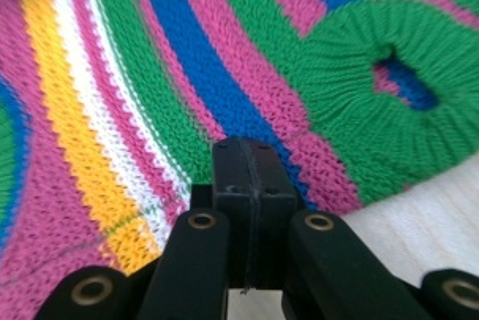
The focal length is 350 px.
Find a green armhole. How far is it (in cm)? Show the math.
Position in the image: (407, 81)
Edges: (352, 4), (461, 162)
Apparent span = sqrt((461 - 352)**2 + (162 - 4)**2) = 192 px
Real span ~ 6.6 cm
Depth = focal length * real span / apparent span = 350 * 6.6 / 192 = 12.0 cm
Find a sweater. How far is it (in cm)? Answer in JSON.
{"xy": [108, 68], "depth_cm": 14.0}
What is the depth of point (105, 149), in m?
0.13
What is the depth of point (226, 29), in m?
0.14
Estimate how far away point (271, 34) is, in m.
0.13
